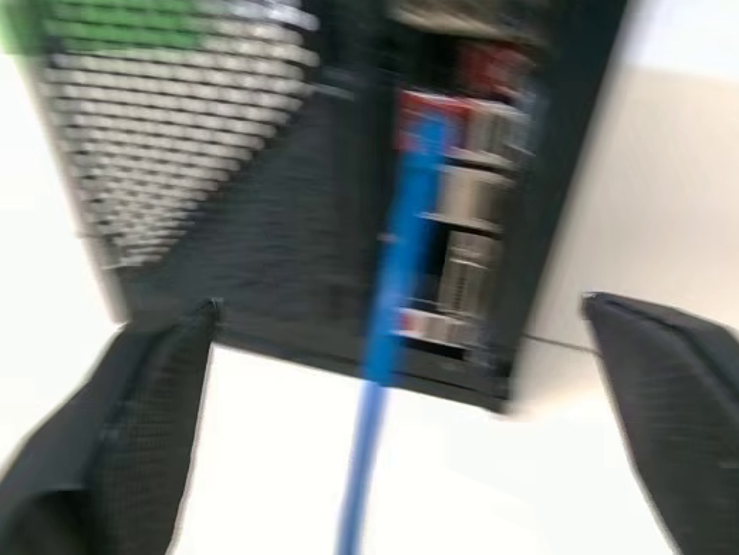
the depth at the port at (422, 123)? I need it in m. Number only.
=> 0.170
the depth at point (289, 16)? I need it in m. Number only.
=> 0.156
the depth at point (340, 134)? I need it in m. Number only.
=> 0.179
the depth at point (63, 115)? I need it in m. Number only.
=> 0.199
the depth at point (563, 84)? I need it in m. Number only.
=> 0.152
the depth at point (175, 349)? I need it in m. Number only.
=> 0.077
